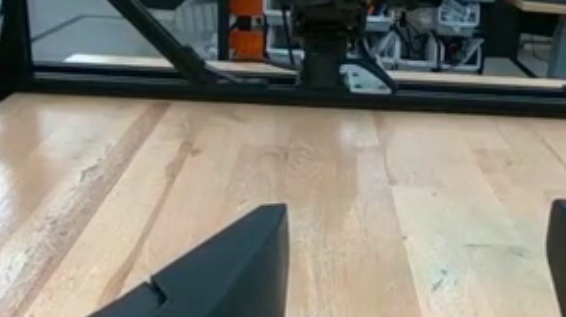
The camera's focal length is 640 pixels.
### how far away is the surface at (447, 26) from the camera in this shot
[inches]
90.4 in

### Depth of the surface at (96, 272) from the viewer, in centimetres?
43.1 cm

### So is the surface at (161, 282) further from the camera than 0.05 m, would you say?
yes

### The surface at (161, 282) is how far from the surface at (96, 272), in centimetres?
37.4 cm

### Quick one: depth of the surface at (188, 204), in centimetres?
51.8 cm

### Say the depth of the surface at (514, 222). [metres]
0.499 m

